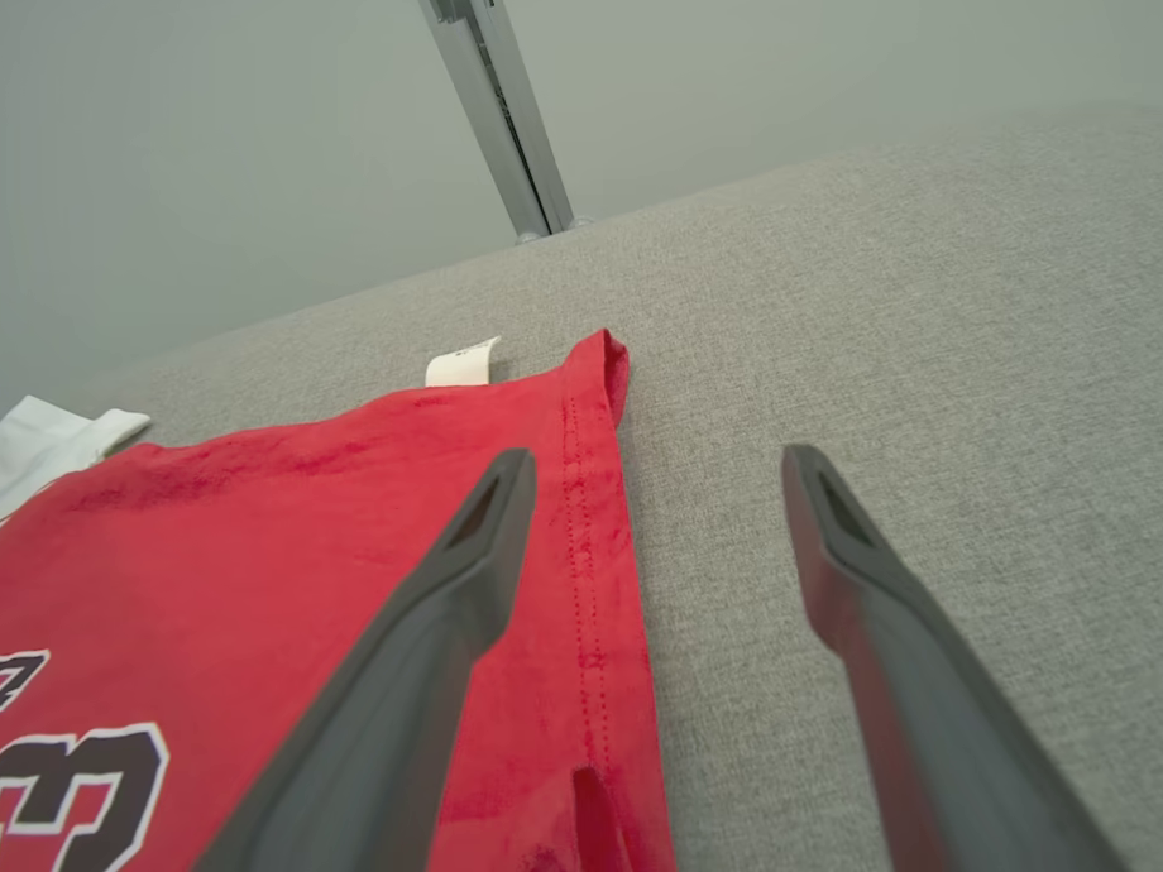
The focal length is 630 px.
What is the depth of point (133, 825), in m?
0.16
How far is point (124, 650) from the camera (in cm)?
20.7
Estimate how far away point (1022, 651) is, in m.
0.15
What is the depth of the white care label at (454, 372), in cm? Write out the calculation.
Actual size ≈ 2.9 cm
Edge pixels: (424, 382), (488, 361)
Size in pixels = sqrt((488 - 424)^2 + (382 - 361)^2) = 67 px
Distance from the camera = focal length * actual size / size in pixels = 630 * 2.9 / 67 = 27.3 cm
